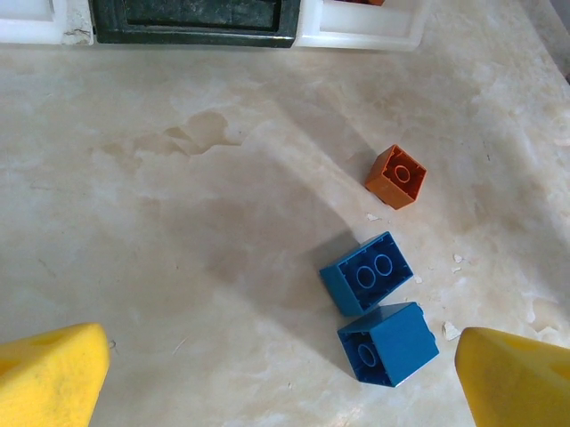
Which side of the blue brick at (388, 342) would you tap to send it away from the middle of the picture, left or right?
left
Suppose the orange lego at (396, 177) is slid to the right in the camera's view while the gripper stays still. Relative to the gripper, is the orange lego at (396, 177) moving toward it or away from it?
away from it
